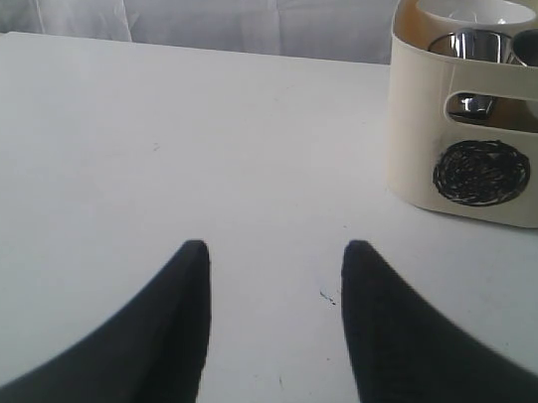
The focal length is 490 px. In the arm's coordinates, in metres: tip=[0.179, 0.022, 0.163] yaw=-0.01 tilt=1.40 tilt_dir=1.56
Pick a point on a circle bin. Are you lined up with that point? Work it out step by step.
Circle bin: at (421, 127)
Spot straight below the gripper: below the picture
Gap right in the picture ≈ 0.131 m
Gap up in the picture ≈ 0.283 m
Picture right, in the arm's axes = (cos(yaw), sin(yaw)) = (cos(-0.01), sin(-0.01)) = (1.000, -0.010)
Picture up, in the arm's axes = (-sin(yaw), cos(yaw)) = (0.010, 1.000)
Move = gap right · picture right + gap up · picture up = 0.131 · (1.000, -0.010) + 0.283 · (0.010, 1.000) = (0.134, 0.282) m
New position = tip + move = (0.179, 0.022) + (0.134, 0.282) = (0.313, 0.304) m
Distance to move = √(0.134² + 0.282²) = 0.312 m
Lined up (within 0.02 m)? 0.312 ≥ 0.02, so no
